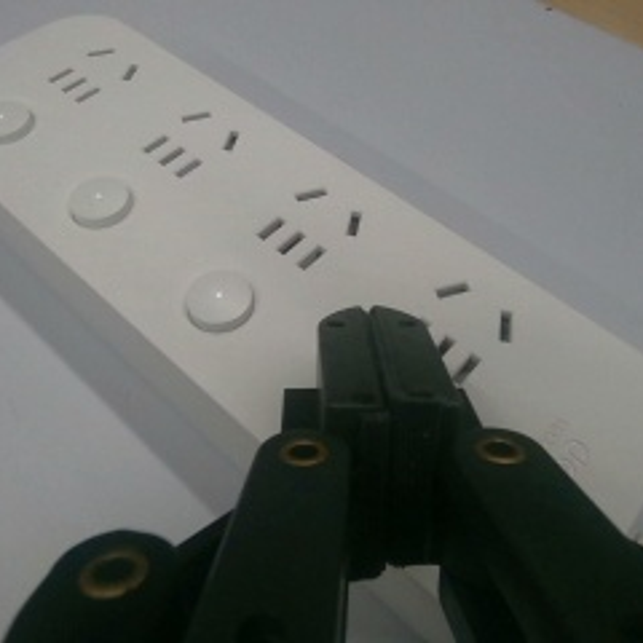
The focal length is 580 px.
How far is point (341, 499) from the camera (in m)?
0.06
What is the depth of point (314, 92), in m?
0.21
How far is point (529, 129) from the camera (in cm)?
20.3
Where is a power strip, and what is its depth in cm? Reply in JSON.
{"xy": [204, 234], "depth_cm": 13.4}
